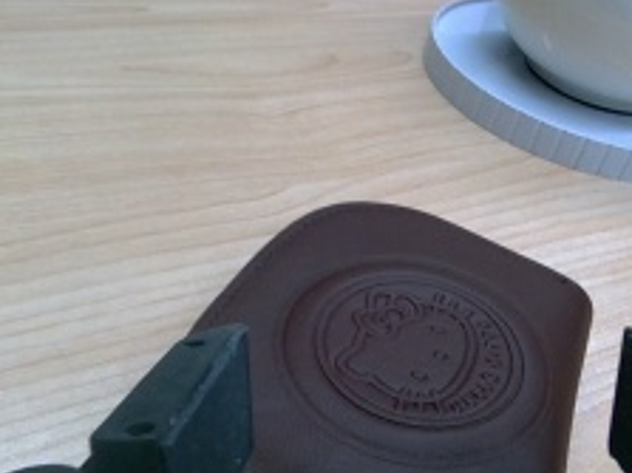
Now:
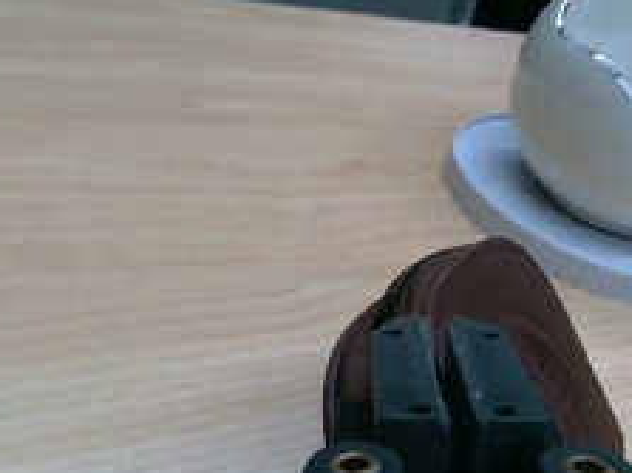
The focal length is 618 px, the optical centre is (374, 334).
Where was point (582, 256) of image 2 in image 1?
[582, 134]
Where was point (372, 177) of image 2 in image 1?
[348, 72]
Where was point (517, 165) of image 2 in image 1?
[505, 49]
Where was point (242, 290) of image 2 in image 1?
[219, 196]
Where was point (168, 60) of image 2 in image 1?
out of view
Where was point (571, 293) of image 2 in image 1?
[571, 176]
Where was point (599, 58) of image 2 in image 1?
out of view
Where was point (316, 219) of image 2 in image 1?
[291, 118]
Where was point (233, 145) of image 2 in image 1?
[193, 48]
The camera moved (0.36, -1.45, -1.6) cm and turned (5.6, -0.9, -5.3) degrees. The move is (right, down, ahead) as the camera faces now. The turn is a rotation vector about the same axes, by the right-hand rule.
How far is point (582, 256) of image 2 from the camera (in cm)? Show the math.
Same point in image 1: (582, 134)
Lens distortion: small
Corrected for the turn = (582, 134) rotated by (-5.6, 0.9, 5.3) degrees = (602, 218)
Shift in y = 218 - 256 = -38 px
Pixels from centre = 218 - 334 = -116 px
Depth = (focal length * move down - pixels from centre * move ahead) / shift = (618 * (-1.45) - (-116) * (-1.6)) / (-38) = (-896.1 - 185.6) / (-38) = -1081.7 / (-38) = 28.5 cm
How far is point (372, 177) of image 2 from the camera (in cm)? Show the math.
Same point in image 1: (348, 72)
Lens distortion: small
Corrected for the turn = (348, 72) rotated by (-5.6, 0.9, 5.3) degrees = (379, 140)
Shift in y = 140 - 177 = -37 px
Pixels from centre = 140 - 334 = -194 px
Depth = (focal length * move down - pixels from centre * move ahead) / shift = (618 * (-1.45) - (-194) * (-1.6)) / (-37) = (-896.1 - 310.4) / (-37) = -1206.5 / (-37) = 32.6 cm
